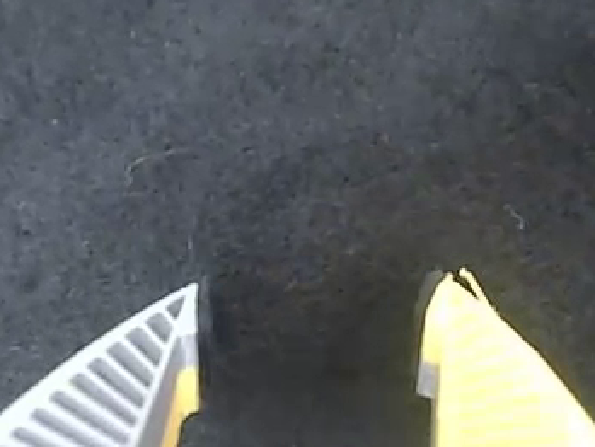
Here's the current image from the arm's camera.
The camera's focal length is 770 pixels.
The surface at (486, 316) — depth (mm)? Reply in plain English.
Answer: I'd estimate 117 mm.
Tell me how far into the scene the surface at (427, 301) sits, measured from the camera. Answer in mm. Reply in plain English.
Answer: It's roughly 129 mm from the lens.
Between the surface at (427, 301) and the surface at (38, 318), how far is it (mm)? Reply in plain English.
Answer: I'd say 65 mm.
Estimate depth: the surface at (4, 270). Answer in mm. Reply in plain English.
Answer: 125 mm, roughly.
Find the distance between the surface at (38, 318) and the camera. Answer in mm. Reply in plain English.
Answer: I'd estimate 128 mm.
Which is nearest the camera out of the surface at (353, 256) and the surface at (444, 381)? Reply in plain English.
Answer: Looks like the surface at (444, 381).
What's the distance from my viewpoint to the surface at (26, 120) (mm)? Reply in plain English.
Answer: That's 118 mm.
